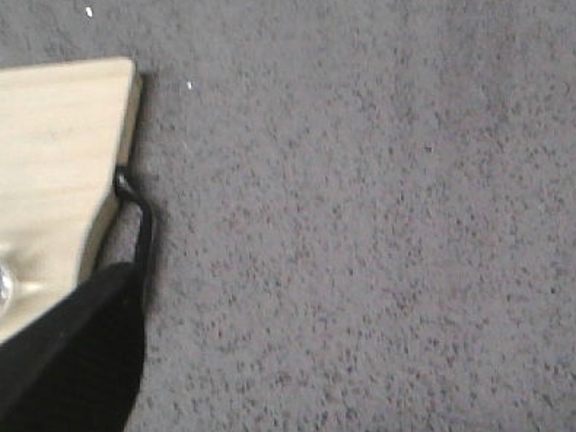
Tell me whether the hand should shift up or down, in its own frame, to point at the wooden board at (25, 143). Down.
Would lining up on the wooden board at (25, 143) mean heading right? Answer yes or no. No.
